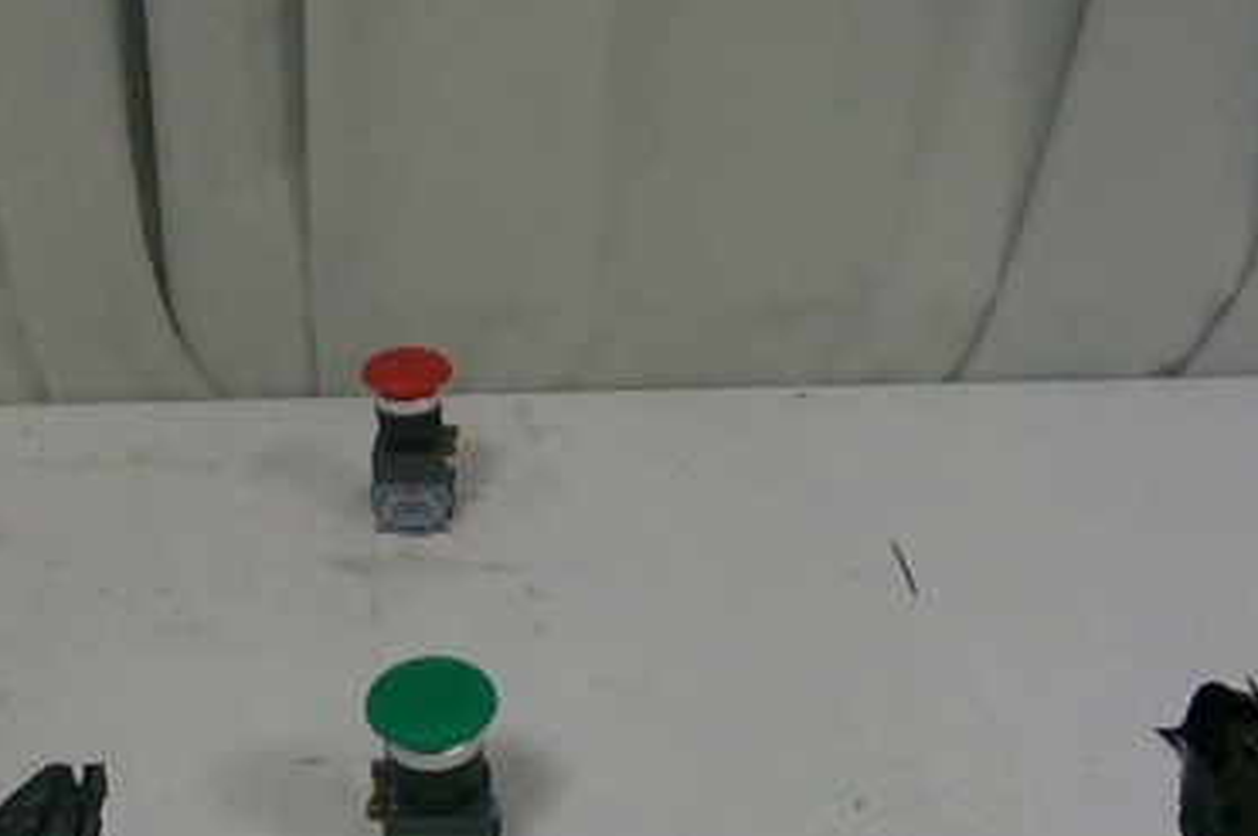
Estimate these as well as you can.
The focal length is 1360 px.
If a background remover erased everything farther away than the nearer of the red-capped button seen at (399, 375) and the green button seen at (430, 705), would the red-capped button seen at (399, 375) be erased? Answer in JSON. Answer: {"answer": "yes"}
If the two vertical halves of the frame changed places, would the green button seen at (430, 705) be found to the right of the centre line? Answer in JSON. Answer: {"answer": "yes"}
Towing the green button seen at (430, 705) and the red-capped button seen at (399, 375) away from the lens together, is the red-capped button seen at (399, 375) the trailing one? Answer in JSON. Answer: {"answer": "no"}
